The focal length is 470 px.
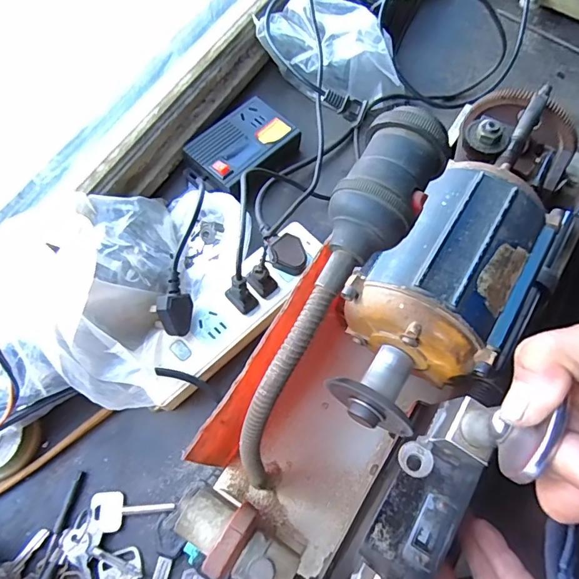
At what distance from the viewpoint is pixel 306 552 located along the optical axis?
12.01 inches

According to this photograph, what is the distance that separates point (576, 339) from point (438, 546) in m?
0.15

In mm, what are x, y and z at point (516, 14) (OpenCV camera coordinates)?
(268, -325, 548)

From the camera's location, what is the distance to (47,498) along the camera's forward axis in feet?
1.18

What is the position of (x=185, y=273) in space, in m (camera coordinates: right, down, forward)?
(-0.092, -0.014, 0.409)

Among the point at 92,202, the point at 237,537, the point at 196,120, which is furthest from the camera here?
the point at 196,120

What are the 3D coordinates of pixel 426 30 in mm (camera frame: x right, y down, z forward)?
(159, -301, 541)

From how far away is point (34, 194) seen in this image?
1.166ft

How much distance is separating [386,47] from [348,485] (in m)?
0.40

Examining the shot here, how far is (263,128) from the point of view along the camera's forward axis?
0.46 meters

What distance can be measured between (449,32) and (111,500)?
1.974ft

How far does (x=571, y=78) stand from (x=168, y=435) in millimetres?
564

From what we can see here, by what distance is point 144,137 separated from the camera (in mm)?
420

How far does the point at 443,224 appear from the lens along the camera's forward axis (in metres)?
0.27

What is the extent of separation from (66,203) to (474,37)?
49.6 cm

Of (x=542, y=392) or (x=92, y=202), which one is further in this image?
(x=92, y=202)

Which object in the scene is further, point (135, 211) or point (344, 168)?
point (344, 168)

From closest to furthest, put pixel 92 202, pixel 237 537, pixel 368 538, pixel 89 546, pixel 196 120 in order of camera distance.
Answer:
pixel 237 537, pixel 368 538, pixel 89 546, pixel 92 202, pixel 196 120

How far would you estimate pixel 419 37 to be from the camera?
0.53 metres

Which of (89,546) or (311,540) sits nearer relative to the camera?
(311,540)

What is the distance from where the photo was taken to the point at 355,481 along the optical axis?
0.32 meters

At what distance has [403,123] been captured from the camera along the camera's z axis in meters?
0.20

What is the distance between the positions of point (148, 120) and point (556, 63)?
0.46 metres
